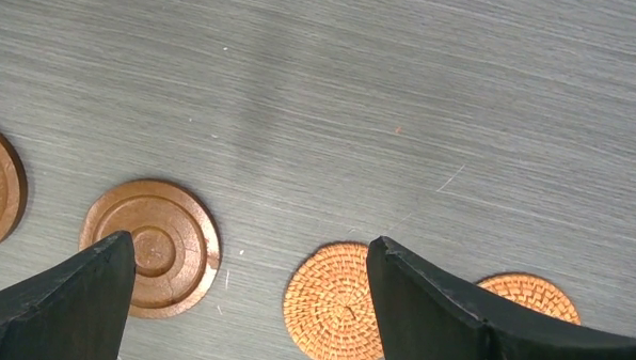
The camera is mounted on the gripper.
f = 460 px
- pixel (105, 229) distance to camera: 33.6 cm.
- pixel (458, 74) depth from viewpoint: 34.9 cm.
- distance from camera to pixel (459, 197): 36.2 cm.
